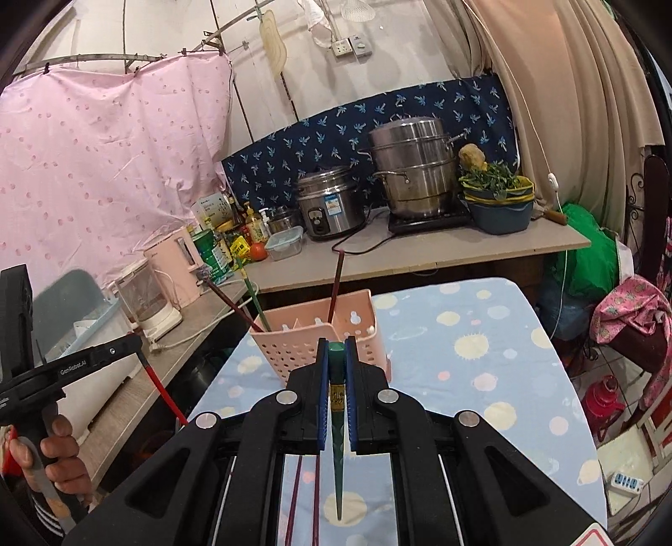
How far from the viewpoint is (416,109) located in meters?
0.899

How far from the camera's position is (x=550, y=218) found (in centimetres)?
62.9

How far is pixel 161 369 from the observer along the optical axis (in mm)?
483

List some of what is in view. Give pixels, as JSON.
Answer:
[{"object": "green chopstick", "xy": [337, 441]}]

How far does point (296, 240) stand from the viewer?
3.114 ft

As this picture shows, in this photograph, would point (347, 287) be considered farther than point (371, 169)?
No

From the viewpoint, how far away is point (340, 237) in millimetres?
1004

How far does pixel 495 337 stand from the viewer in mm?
385

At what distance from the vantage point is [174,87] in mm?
787

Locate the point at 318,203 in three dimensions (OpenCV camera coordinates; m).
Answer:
(-0.071, -0.290, 0.928)

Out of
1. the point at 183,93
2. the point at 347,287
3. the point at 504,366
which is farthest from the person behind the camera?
the point at 183,93

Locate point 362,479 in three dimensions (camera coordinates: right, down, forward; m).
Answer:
(0.030, 0.247, 0.255)

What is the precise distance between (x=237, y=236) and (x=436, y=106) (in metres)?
1.064

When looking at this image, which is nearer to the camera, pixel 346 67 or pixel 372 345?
pixel 372 345

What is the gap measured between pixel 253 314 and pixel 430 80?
4.254 ft

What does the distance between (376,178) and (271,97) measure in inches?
28.30

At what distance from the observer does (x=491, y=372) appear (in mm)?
330

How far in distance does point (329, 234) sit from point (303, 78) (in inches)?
33.69
